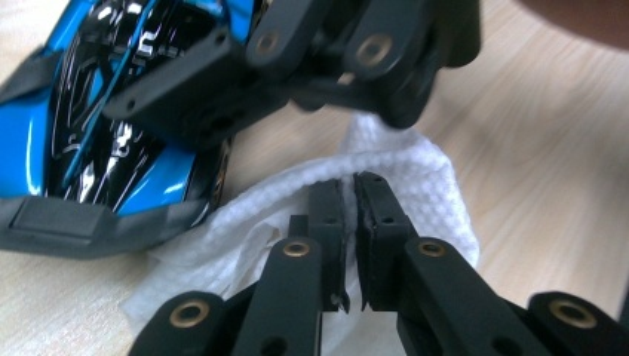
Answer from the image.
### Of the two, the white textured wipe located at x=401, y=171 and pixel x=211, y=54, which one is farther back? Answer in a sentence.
The white textured wipe located at x=401, y=171 lies farther out.

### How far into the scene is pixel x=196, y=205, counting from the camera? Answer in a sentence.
That's 0.083 metres.

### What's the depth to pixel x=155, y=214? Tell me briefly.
Looks like 0.082 metres.

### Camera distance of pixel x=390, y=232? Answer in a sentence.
I'd estimate 0.069 metres.

